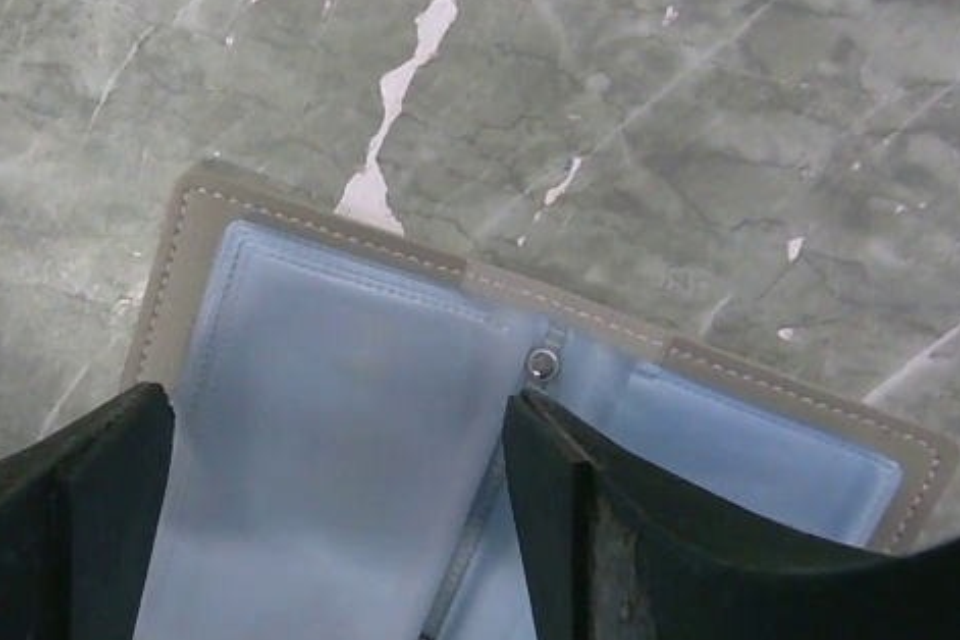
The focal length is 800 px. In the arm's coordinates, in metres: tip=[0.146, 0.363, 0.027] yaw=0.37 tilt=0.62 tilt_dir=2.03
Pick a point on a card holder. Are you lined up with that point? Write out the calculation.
Card holder: pixel (345, 386)
Going straight down, the gripper lands at: (357, 373)
Offset right in the image: about -0.003 m
Offset up in the image: about -0.002 m
Image right, in the arm's axes = (cos(yaw), sin(yaw)) = (cos(0.37), sin(0.37)) = (0.932, 0.362)
Image up, in the arm's axes = (-sin(yaw), cos(yaw)) = (-0.362, 0.932)
Move = offset right * image right + offset up * image up = -0.003 * (0.932, 0.362) + (-0.002) * (-0.362, 0.932) = (-0.002, -0.003) m
New position = tip + move = (0.146, 0.363) + (-0.002, -0.003) = (0.144, 0.360) m
Distance to move = sqrt((-0.002)^2 + (-0.003)^2) = 0.004 m
Lined up (within 0.02 m)? 0.004 < 0.02, so yes
